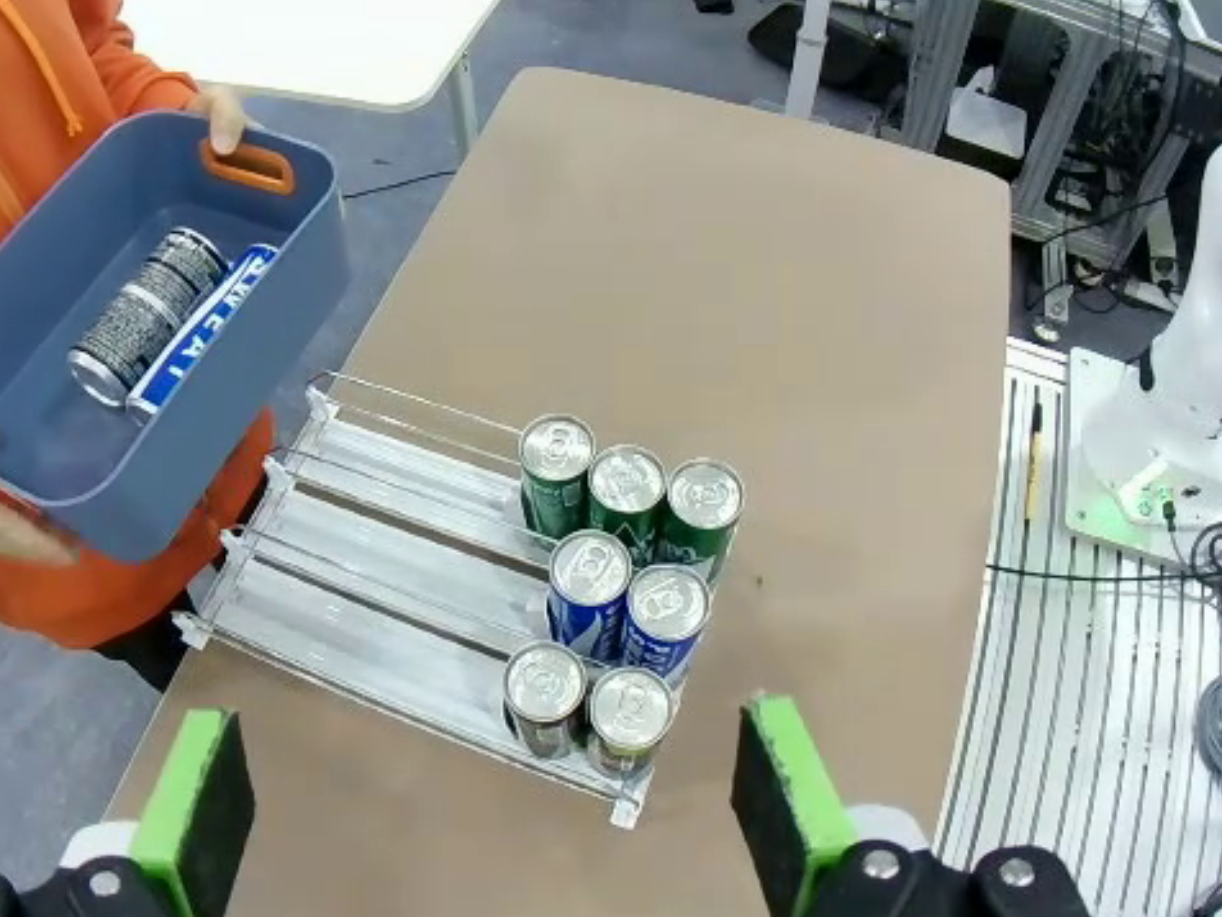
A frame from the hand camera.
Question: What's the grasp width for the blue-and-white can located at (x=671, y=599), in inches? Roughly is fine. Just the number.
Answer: 2

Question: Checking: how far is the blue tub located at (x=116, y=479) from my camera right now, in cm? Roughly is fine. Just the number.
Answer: 46

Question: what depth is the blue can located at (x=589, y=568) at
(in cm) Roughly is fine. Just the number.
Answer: 57

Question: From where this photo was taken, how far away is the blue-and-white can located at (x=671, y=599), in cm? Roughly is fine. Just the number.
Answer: 56

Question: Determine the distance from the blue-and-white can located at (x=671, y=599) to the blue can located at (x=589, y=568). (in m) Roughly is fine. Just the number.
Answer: 0.05

